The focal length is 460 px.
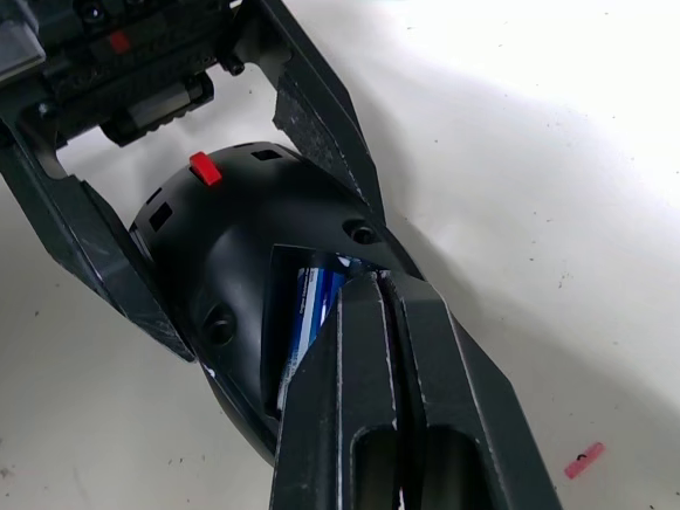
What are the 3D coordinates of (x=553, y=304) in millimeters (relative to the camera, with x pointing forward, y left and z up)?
(122, -57, -13)

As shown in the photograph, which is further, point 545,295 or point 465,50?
point 465,50

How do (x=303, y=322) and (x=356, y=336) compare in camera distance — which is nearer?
(x=356, y=336)

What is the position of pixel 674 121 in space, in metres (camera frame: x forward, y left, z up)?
(0.149, -0.110, 0.044)

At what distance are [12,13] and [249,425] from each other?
0.109 meters

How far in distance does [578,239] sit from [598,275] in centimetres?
1.2

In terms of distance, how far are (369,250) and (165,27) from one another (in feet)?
0.263

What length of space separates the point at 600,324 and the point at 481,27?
0.135 metres

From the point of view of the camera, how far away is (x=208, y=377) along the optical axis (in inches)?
4.32

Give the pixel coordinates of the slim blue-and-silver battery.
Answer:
(317, 310)

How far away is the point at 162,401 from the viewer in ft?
0.399

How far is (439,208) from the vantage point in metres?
0.143

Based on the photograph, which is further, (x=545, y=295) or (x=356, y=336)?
(x=545, y=295)

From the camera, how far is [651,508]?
0.095m

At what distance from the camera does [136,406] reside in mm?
122

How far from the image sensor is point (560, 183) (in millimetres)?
142

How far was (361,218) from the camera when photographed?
0.385ft

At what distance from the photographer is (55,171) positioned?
0.112 metres
